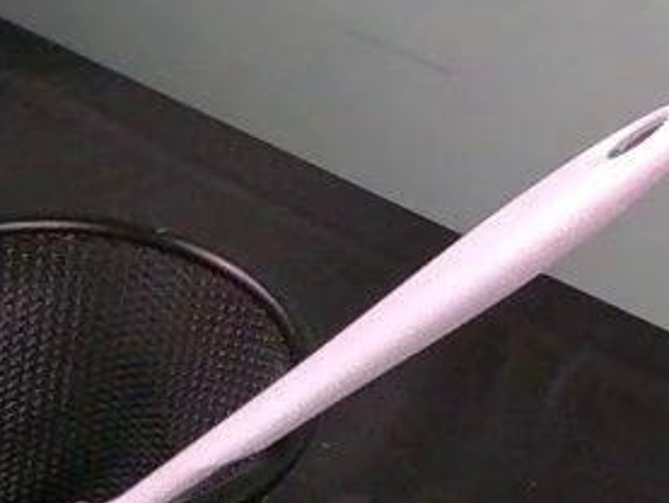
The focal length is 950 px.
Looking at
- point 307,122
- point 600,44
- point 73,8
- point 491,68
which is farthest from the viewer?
point 73,8

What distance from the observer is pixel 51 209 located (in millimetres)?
396

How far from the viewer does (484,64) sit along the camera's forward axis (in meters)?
0.742

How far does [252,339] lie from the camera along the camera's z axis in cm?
21.3

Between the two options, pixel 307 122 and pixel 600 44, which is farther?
pixel 307 122

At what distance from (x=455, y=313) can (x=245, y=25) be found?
0.712m

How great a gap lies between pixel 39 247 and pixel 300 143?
2.116 feet

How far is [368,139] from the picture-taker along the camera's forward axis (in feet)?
2.693

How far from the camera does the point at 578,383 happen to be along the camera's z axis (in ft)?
1.228

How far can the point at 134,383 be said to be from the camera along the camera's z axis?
0.231 metres

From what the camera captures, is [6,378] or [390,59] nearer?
[6,378]

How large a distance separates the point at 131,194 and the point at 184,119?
69 millimetres

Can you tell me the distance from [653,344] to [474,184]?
0.399 m

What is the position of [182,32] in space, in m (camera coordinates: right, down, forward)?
(-0.132, -0.194, 0.862)

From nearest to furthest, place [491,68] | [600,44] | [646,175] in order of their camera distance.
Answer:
[646,175] → [600,44] → [491,68]

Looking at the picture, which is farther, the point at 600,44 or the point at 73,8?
the point at 73,8

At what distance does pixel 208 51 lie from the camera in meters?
0.858

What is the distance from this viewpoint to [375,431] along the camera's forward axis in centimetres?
33.5

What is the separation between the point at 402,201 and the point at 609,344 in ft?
1.455

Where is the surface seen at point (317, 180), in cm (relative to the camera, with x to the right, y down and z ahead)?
(-0.7, -3.4, 45.0)

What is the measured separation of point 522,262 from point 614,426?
23.6 centimetres

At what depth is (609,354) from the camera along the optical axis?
15.47 inches

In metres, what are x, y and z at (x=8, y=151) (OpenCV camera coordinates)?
(-0.133, -0.043, 0.421)
